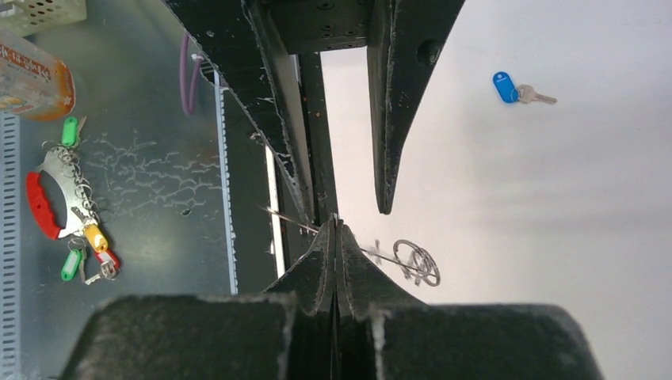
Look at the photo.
The surface at x=117, y=94 is less than 80 centimetres from camera, true? Yes
Is the separation between the surface at x=488, y=55 and the camera under 20 centimetres? No
Which is closest to the camera between the surface at x=638, y=250 and the surface at x=159, y=142? Tell me briefly. The closer one is the surface at x=638, y=250.
So how far away from us is the surface at x=631, y=142 in this picture (cm)? Tell me briefly. It's roughly 44.7 centimetres from the lens.
